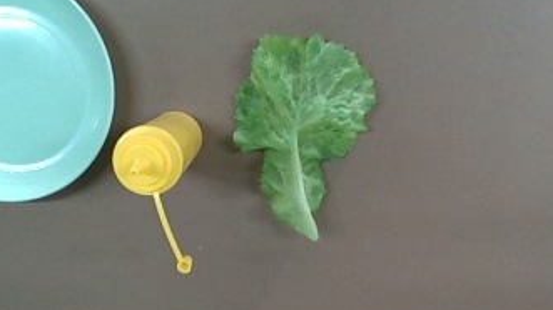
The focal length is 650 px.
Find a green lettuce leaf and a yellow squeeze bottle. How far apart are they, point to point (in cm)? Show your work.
Green lettuce leaf: pixel (304, 99), depth ≈ 54.8 cm
Yellow squeeze bottle: pixel (156, 152), depth ≈ 42.5 cm
Gap in the image plane ≈ 11.5 cm
Depth gap = 54.8 − 42.5 = 12.3 cm
Straight-line distance = √(gap in the image plane² + depth gap²) = √(11.5² + 12.3²) = 16.8 cm
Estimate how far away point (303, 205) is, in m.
0.548
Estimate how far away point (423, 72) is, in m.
0.555
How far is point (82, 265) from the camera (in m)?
0.604
